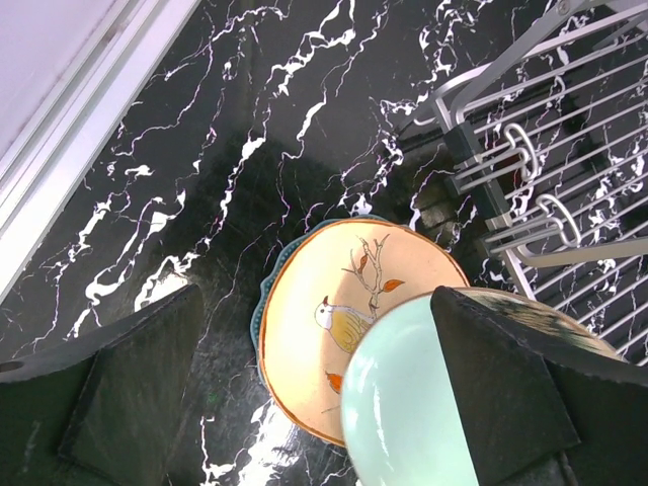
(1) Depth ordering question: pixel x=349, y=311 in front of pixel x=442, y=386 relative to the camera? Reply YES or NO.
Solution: NO.
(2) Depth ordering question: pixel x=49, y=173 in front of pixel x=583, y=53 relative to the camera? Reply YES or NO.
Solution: YES.
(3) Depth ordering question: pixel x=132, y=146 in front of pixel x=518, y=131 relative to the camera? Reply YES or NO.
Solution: NO.
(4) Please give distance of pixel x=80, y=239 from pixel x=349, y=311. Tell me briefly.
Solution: Around 24.0 centimetres.
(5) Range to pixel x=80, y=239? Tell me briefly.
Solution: Around 33.3 centimetres.
